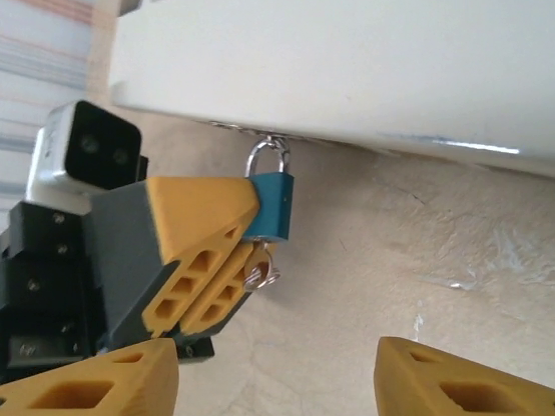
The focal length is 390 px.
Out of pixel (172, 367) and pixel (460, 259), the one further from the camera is pixel (460, 259).
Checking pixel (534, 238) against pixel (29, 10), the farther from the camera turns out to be pixel (29, 10).
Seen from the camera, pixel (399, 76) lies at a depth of 99 millimetres.
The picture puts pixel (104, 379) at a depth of 71 millimetres.
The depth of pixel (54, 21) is 611 millimetres.
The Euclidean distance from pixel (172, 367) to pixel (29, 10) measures 696 millimetres.
